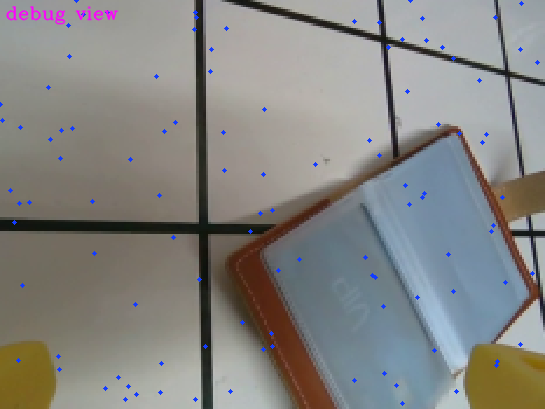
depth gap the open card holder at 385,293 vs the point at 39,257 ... 4.8 centimeters
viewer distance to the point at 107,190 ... 14.2 centimeters
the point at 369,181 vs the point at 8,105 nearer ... The point at 8,105
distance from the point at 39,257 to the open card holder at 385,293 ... 13.1 centimeters
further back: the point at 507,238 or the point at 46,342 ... The point at 507,238
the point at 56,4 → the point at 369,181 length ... 14.1 centimeters
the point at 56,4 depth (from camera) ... 14.6 centimeters
